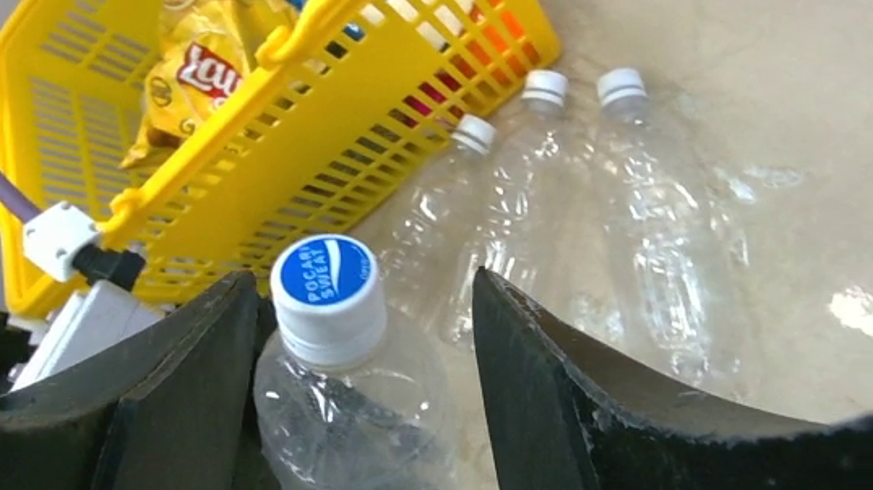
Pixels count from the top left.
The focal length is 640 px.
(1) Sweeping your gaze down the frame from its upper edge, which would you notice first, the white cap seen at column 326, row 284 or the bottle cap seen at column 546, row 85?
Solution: The bottle cap
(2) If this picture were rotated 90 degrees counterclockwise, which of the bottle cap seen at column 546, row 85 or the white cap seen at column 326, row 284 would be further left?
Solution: The bottle cap
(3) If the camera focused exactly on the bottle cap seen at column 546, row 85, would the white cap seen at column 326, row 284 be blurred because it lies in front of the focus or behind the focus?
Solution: In front of the focus
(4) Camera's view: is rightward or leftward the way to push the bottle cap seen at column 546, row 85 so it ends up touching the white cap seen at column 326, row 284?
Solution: Leftward
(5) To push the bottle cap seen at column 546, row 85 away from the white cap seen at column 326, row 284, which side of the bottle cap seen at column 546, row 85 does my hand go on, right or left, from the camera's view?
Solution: Left
